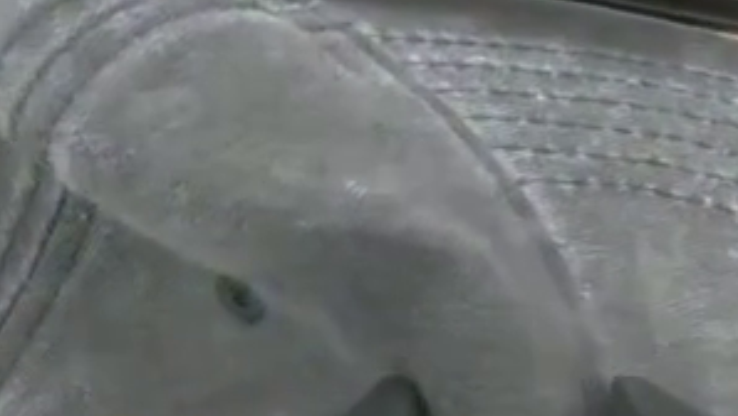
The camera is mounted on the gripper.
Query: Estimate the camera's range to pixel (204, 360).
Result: Close to 0.130 m.
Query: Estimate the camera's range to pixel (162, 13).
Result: Close to 0.122 m.
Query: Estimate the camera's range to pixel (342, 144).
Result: Close to 0.115 m.
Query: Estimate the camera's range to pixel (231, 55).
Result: Close to 0.119 m.
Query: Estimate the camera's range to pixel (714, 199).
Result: Close to 0.129 m.
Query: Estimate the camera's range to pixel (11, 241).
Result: Close to 0.136 m.
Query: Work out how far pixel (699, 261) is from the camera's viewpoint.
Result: Its depth is about 0.128 m.
